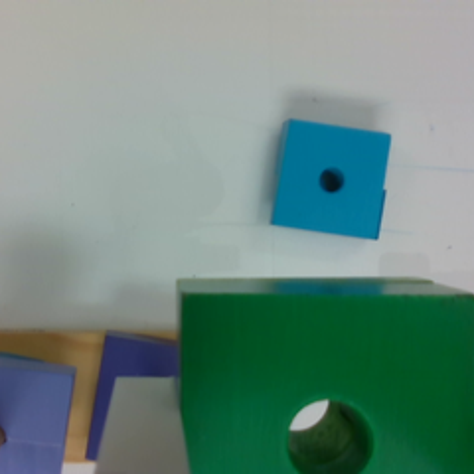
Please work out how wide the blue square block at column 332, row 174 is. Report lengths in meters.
0.068 m
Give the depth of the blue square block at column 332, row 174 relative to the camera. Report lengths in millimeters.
405 mm
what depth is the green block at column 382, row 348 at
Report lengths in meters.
0.107 m
